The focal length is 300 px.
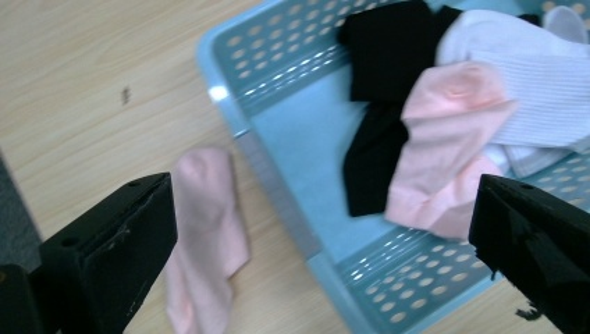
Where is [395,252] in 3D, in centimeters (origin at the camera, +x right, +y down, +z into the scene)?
(8.3, 7.0, 24.7)

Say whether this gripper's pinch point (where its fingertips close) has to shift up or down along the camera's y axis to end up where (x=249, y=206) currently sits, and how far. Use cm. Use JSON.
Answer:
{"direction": "down", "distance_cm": 2.5}

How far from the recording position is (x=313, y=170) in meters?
0.255

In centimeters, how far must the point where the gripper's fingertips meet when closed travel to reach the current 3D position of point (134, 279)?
6.7

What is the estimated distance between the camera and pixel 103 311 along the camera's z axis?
6.0 centimetres

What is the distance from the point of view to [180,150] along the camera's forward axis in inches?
10.02

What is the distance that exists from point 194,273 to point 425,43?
26.0 centimetres

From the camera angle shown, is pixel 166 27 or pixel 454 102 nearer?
pixel 454 102

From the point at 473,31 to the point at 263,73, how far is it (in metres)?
0.168

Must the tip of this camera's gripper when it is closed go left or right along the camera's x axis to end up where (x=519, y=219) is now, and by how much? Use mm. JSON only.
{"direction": "right", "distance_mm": 45}

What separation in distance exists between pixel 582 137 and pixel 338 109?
0.627 feet

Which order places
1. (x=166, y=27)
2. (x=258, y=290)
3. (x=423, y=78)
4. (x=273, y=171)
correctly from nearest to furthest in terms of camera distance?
(x=273, y=171), (x=423, y=78), (x=258, y=290), (x=166, y=27)

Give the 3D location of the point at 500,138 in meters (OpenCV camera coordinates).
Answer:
(0.168, -0.024, 0.246)

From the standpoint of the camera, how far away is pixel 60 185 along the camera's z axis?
24.7 centimetres

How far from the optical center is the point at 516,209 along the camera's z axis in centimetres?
7.4

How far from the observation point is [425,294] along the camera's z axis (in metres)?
0.186

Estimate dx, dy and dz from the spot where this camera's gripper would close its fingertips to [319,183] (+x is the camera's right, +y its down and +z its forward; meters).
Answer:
(0.011, 0.006, 0.140)

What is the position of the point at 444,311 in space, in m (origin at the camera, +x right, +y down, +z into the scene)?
(0.083, 0.080, 0.167)

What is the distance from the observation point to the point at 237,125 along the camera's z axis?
17.4 centimetres

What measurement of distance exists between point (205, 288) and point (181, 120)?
5.54 inches

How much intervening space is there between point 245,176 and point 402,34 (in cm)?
16.9

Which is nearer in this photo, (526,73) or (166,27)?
(526,73)

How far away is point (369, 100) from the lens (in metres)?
0.245

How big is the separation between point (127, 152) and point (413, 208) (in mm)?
239

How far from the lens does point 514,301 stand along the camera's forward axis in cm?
25.2

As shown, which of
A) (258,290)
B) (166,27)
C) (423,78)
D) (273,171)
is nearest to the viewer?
(273,171)
